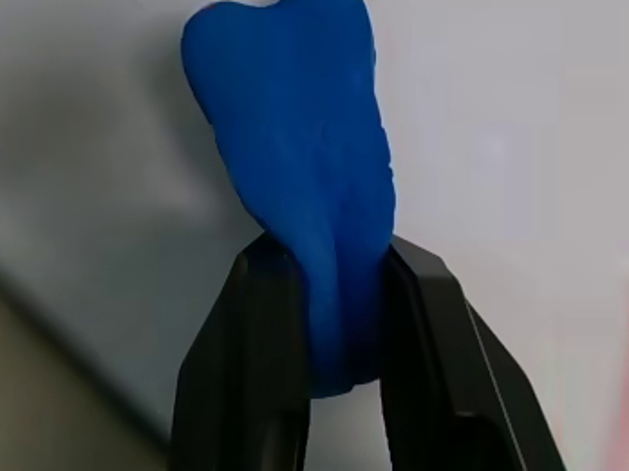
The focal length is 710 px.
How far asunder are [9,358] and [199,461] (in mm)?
110

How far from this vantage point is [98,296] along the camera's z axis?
16.4 centimetres

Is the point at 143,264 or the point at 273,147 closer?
the point at 273,147

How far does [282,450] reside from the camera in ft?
0.262

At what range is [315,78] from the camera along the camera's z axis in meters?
0.116

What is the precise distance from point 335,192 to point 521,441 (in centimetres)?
5.0

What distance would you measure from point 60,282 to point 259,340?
0.091 m

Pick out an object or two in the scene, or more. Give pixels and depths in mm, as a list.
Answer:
- blue eraser [297,123]: 115 mm

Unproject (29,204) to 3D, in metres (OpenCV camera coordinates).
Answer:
(-0.065, -0.007, 0.163)

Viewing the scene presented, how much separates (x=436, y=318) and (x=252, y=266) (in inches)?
1.11

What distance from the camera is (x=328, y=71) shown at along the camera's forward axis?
0.116 metres

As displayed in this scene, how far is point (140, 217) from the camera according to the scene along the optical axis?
160 mm

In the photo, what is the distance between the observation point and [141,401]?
0.544 ft

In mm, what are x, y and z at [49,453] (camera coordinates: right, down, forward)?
(-63, 52, 171)

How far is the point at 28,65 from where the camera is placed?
0.158 m

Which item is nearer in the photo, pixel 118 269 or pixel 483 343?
pixel 483 343

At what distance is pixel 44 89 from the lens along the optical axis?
6.24 inches
